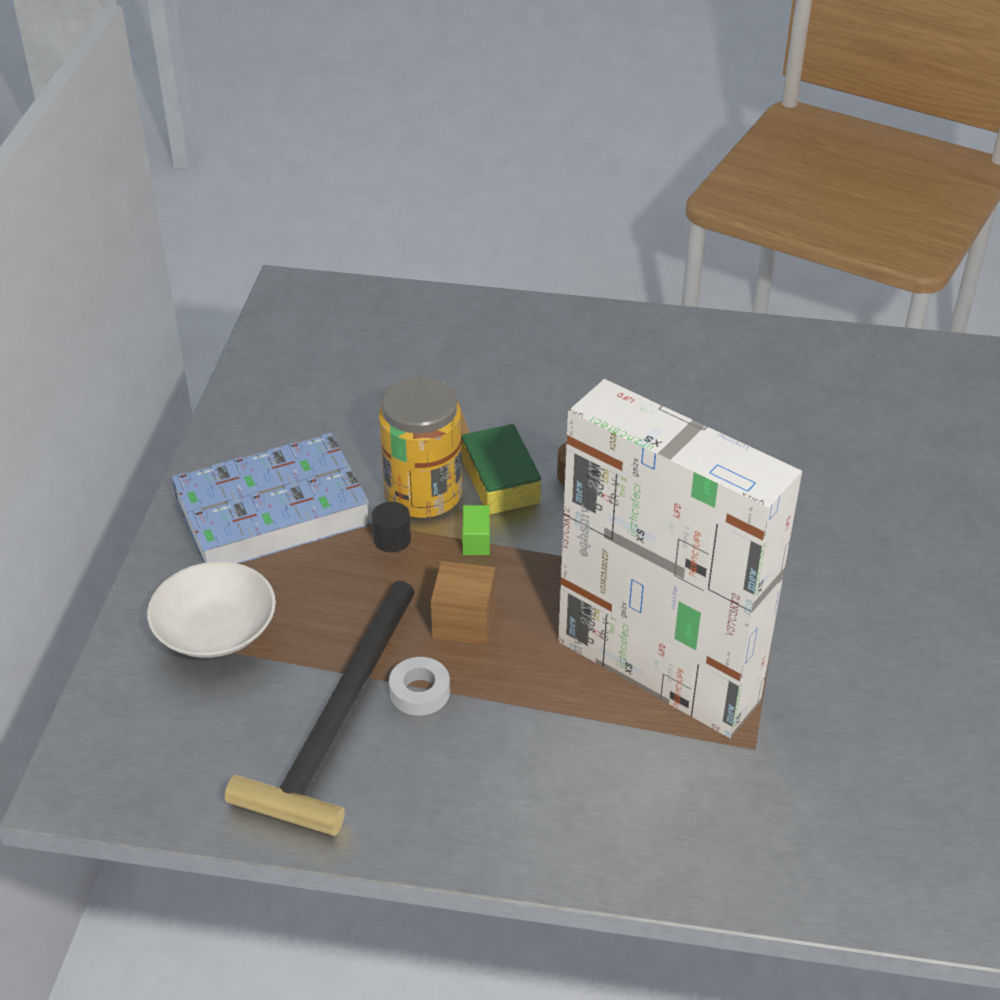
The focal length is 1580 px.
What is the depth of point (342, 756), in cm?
153.2
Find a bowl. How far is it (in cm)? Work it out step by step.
Pixel: (211, 609)
Endpoints: (148, 610), (273, 610)
Size in pixels = 273 − 148 = 125 px
True size ≈ 12.8 cm
Distance from the camera = focal length × true size / size in pixels = 1580 × 12.8 / 125 = 161.8 cm
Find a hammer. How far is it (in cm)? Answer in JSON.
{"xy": [324, 732], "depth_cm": 152.2}
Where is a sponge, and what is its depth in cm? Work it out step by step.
Pixel: (501, 468)
Endpoints: (472, 482), (529, 455)
Size in pixels = √((529 − 472)² + (482 − 455)²) = 63 px
True size ≈ 7.1 cm
Distance from the camera = focal length × true size / size in pixels = 1580 × 7.1 / 63 = 178.1 cm
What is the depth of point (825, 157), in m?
2.67
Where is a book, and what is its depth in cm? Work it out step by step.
Pixel: (271, 501)
Endpoints: (187, 524), (355, 478)
Size in pixels = √((355 − 187)² + (524 − 478)²) = 174 px
True size ≈ 19.2 cm
Distance from the camera = focal length × true size / size in pixels = 1580 × 19.2 / 174 = 174.3 cm
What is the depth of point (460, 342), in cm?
200.7
